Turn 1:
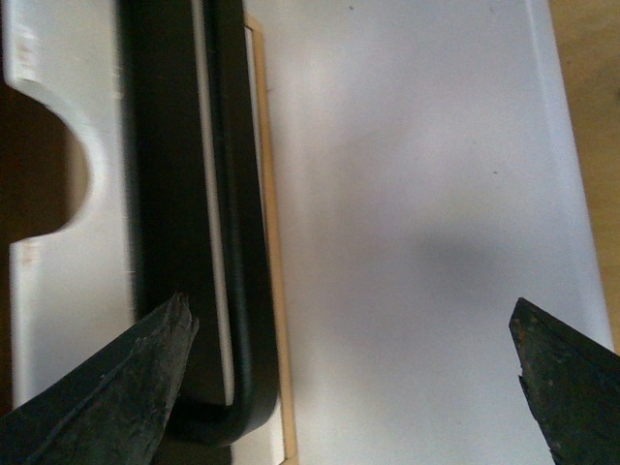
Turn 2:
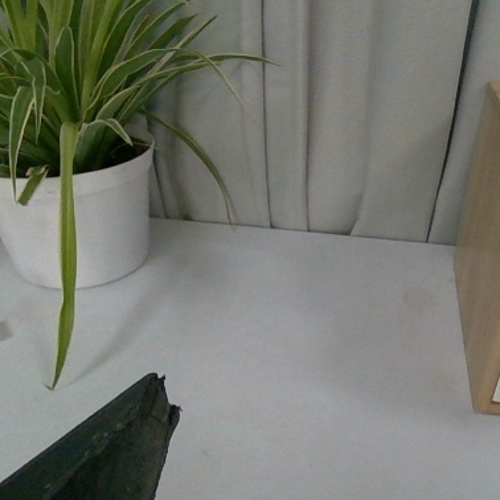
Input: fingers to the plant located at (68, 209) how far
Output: 37.2 centimeters
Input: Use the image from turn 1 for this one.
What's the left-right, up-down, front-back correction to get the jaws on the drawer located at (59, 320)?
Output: left 7.6 centimeters / down 0.3 centimeters / back 0.2 centimeters
